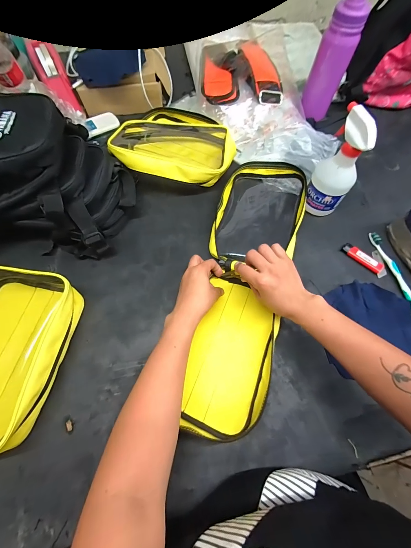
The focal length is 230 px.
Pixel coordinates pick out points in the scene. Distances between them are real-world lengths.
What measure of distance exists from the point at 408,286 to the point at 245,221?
330 mm

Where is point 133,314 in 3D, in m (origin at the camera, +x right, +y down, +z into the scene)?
(-0.128, 0.073, 0.420)

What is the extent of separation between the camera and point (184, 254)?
479 mm

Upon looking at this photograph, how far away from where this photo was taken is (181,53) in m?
0.76

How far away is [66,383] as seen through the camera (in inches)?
14.64

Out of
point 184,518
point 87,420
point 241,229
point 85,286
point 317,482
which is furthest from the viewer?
point 241,229

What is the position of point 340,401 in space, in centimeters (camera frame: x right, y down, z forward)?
(21.3, 20.1, 37.0)

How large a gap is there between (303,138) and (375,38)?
298 millimetres

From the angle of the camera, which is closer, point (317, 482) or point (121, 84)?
point (317, 482)

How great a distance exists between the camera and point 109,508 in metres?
0.20

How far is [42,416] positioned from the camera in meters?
0.35

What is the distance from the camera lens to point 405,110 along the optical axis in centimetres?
67.8

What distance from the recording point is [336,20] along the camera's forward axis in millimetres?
490

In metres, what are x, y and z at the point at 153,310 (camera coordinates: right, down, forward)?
(-0.093, 0.066, 0.424)

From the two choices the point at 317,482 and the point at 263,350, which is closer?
the point at 317,482

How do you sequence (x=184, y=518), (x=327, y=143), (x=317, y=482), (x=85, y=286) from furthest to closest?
(x=327, y=143), (x=85, y=286), (x=184, y=518), (x=317, y=482)

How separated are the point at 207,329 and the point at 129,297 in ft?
0.51

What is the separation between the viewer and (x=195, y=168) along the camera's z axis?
1.578ft

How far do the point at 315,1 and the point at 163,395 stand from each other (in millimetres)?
1270

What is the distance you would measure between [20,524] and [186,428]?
0.783 feet

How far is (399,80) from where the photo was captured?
597 millimetres

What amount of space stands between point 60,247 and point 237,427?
46.0 centimetres

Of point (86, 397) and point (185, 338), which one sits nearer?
point (185, 338)
